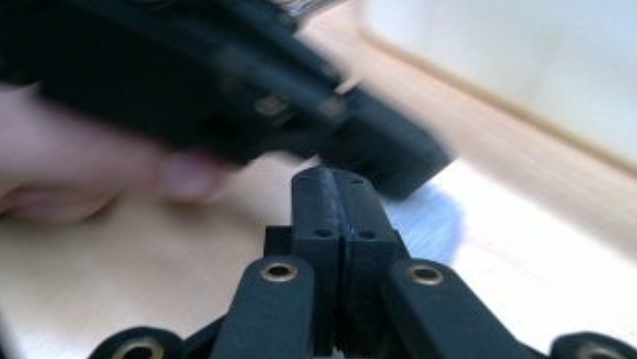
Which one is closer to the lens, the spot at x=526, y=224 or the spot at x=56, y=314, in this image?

Looks like the spot at x=56, y=314.

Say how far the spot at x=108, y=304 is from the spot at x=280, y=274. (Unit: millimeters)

Straight line: 107 mm.

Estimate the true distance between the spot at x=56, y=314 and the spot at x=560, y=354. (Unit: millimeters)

Looks like 153 mm.

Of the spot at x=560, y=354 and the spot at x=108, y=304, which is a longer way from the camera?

It would be the spot at x=108, y=304.

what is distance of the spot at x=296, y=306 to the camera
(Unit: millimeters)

The depth is 62 mm.

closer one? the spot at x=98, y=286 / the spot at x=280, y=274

That's the spot at x=280, y=274.

